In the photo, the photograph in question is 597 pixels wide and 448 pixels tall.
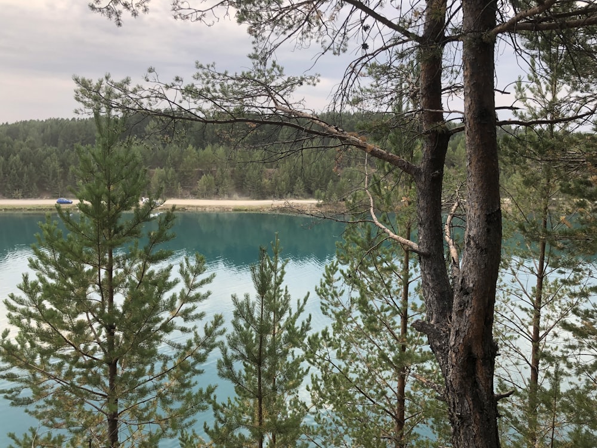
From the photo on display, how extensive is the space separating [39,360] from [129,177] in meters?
2.65

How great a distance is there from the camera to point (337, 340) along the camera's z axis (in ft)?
18.2

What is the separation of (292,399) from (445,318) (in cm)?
342

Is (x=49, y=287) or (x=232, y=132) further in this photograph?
(x=49, y=287)

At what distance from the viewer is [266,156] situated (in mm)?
2969

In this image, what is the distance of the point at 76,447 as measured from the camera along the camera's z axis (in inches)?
176

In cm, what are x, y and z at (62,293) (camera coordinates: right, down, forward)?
(-254, 75, 416)

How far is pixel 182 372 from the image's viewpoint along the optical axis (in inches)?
196

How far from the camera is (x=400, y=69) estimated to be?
293 centimetres

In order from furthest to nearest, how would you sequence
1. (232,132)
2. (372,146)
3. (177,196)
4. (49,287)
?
(177,196) > (49,287) > (232,132) > (372,146)

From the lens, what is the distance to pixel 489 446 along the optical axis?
1982 mm

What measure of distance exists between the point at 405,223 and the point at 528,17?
10.7 ft

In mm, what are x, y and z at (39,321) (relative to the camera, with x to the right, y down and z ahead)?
(-2956, 1115, 4426)

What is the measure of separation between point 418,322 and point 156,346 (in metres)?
3.77

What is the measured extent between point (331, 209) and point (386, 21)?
1593 mm

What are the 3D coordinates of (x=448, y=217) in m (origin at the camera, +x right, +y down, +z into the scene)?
(1.15, -0.05, 2.97)

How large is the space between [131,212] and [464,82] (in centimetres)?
411

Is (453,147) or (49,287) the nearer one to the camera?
(49,287)

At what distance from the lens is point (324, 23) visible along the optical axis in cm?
261

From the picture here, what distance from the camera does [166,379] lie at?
5.59 metres

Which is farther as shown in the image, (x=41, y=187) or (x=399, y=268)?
(x=41, y=187)

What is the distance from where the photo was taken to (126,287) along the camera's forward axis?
471cm

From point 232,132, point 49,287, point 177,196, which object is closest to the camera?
point 232,132
